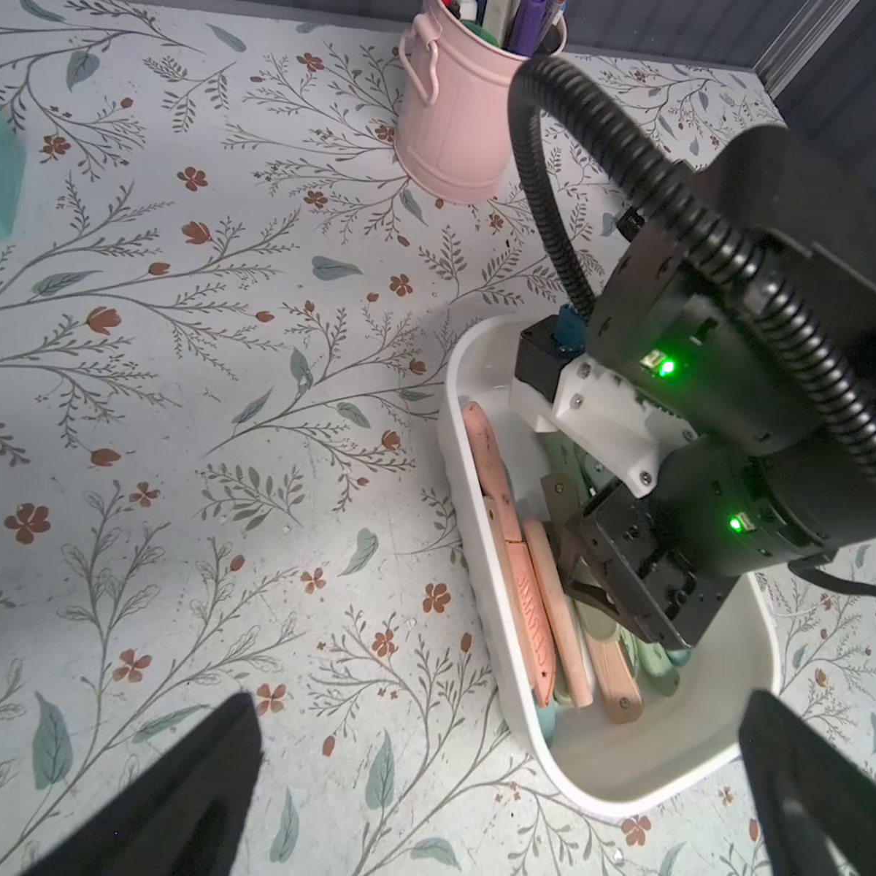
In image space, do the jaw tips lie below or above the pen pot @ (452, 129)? below
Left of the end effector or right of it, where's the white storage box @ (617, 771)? right
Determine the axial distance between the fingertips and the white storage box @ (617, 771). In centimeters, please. 9.0
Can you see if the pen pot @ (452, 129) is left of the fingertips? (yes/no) yes
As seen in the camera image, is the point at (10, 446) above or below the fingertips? above
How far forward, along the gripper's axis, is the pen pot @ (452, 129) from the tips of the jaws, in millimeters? 330
